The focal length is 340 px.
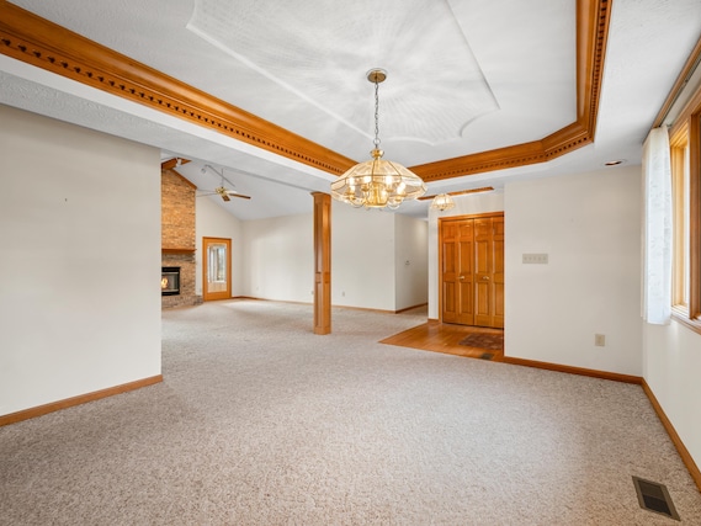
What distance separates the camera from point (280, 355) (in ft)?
14.6

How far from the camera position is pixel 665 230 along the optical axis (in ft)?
8.29

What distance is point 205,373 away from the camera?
12.1 feet

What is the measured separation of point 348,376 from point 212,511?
2.11 m

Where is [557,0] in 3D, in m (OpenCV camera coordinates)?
(1.06, -1.35, 1.74)

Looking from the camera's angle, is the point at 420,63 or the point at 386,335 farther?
the point at 386,335

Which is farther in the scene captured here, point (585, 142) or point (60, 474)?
point (585, 142)

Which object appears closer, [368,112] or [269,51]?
[269,51]

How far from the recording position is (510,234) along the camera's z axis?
168 inches

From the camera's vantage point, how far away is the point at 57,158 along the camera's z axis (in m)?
2.76

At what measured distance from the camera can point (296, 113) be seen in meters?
3.11

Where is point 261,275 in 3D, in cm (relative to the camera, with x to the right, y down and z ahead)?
(-287, 40, 1074)

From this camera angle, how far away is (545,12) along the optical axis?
183 centimetres

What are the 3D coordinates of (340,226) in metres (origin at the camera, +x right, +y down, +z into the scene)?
(-0.27, -0.97, 8.82)

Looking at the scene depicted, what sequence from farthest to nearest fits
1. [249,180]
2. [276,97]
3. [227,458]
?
1. [249,180]
2. [276,97]
3. [227,458]

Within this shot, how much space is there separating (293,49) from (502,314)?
551 centimetres

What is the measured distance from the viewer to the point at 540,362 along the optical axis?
4.06m

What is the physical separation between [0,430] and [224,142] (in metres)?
2.79

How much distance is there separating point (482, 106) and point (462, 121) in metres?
0.32

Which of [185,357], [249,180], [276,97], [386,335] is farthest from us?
[249,180]

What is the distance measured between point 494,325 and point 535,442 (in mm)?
4092

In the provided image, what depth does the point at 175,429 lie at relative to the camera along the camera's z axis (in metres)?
2.47

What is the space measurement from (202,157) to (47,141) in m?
1.19
